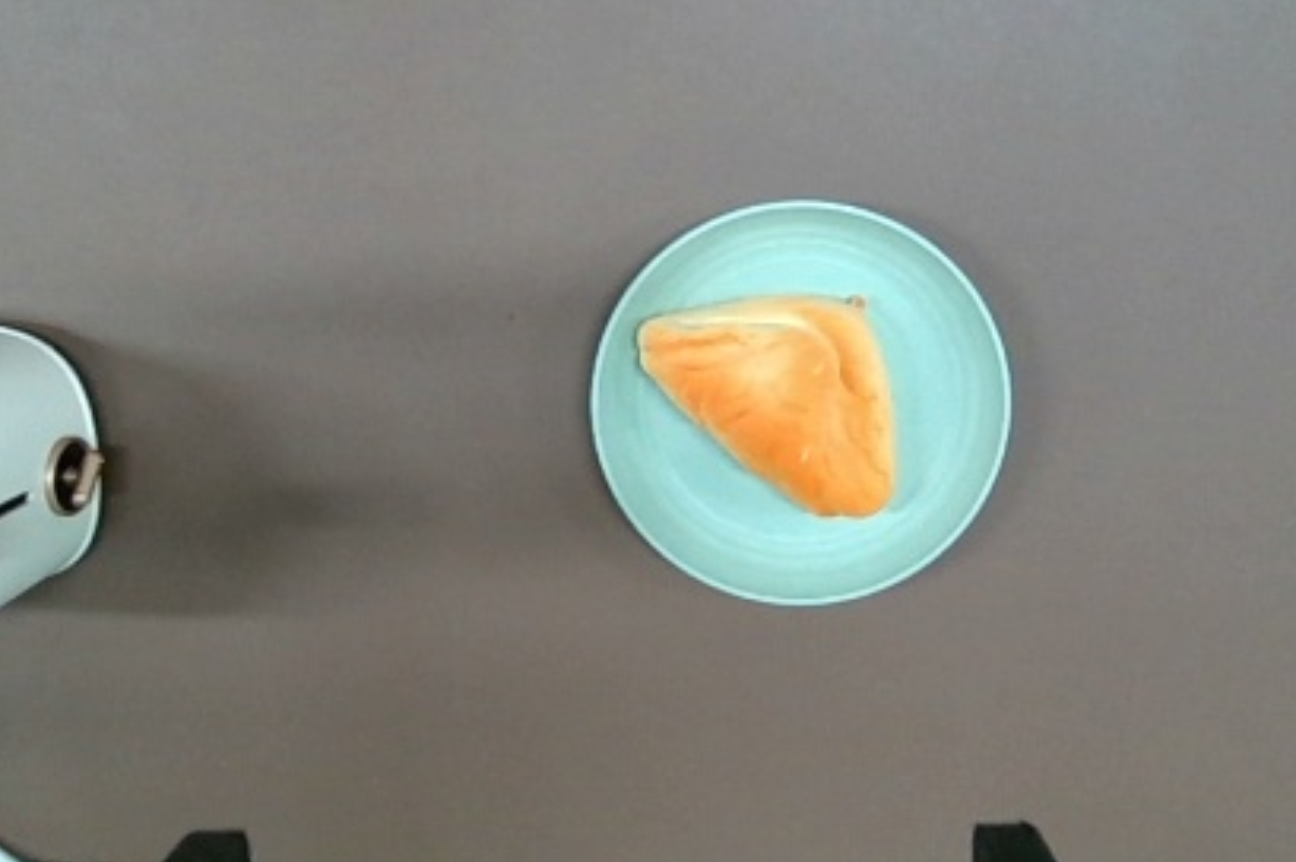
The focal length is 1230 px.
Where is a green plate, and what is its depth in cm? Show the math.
Location: (682, 492)
Opposite edges: (655, 547), (944, 258)
Apparent size = √((944 − 655)² + (547 − 258)²) = 409 px
Real size ≈ 19.9 cm
Depth = focal length × real size ÷ apparent size = 1230 × 19.9 ÷ 409 = 59.8 cm
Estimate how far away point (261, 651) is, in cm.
66.2
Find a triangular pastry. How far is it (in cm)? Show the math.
Location: (784, 378)
Opposite edges: (686, 412), (892, 401)
Apparent size = √((892 − 686)² + (412 − 401)²) = 206 px
Real size ≈ 9.9 cm
Depth = focal length × real size ÷ apparent size = 1230 × 9.9 ÷ 206 = 59.1 cm
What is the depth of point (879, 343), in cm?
59.0
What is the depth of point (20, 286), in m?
0.621
